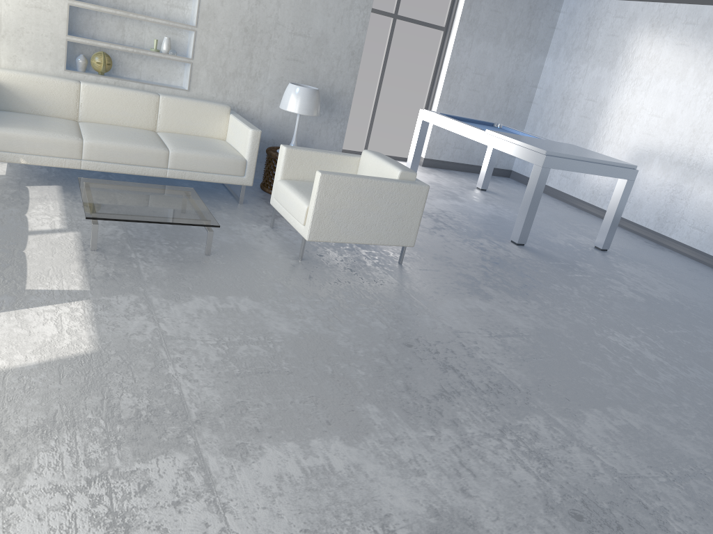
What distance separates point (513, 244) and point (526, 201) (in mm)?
393

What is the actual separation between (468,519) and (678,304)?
3.59 metres

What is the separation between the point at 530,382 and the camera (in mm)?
3048

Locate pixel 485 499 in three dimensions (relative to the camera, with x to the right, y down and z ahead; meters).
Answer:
(0.45, 0.81, 2.14)

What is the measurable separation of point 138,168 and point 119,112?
65 cm

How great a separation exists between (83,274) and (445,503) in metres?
2.08

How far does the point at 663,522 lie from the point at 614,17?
6.93 meters

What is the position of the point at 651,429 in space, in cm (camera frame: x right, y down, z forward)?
(137, 75, 287)

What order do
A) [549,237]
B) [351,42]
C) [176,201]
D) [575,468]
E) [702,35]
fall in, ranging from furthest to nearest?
[702,35]
[549,237]
[351,42]
[176,201]
[575,468]

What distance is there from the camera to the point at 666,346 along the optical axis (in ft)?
12.9

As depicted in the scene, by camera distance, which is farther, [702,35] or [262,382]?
[702,35]

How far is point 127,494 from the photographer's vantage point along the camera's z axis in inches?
71.3

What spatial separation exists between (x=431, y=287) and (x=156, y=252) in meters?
1.71

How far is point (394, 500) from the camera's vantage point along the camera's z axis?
203cm

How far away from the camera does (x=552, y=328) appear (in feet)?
12.4

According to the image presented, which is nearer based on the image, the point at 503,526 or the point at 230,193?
the point at 503,526

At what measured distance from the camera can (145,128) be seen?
486cm

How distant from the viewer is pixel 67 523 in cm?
167

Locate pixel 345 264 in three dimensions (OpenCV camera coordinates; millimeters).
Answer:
(-71, -16, 4058)

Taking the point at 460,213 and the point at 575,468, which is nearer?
the point at 575,468

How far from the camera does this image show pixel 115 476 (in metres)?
1.87

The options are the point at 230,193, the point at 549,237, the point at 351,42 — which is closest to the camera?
the point at 230,193

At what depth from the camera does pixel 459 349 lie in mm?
3221
